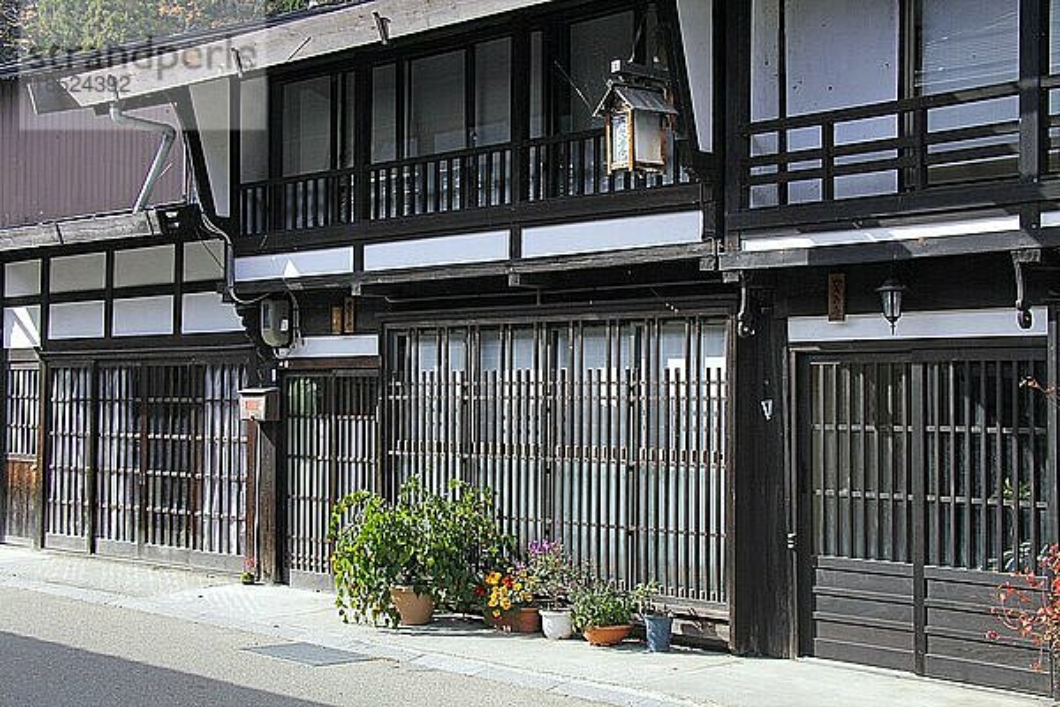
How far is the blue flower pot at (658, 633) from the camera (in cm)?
1297.7
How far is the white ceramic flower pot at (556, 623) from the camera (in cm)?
1353.9
